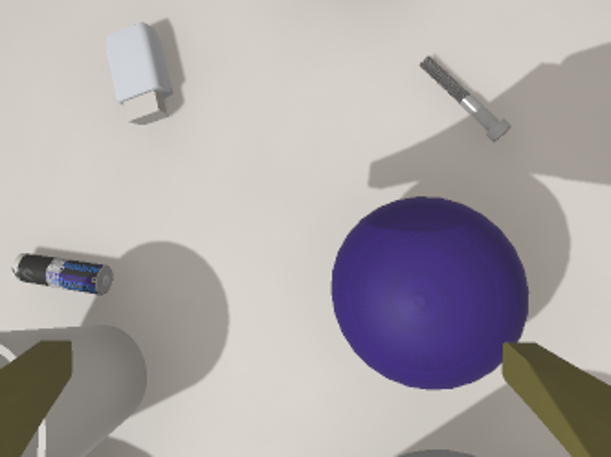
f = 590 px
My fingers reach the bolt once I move 8 centimetres to the right, 6 centimetres up and 10 centimetres forward.
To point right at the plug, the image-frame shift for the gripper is up.
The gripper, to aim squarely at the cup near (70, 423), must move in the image down.
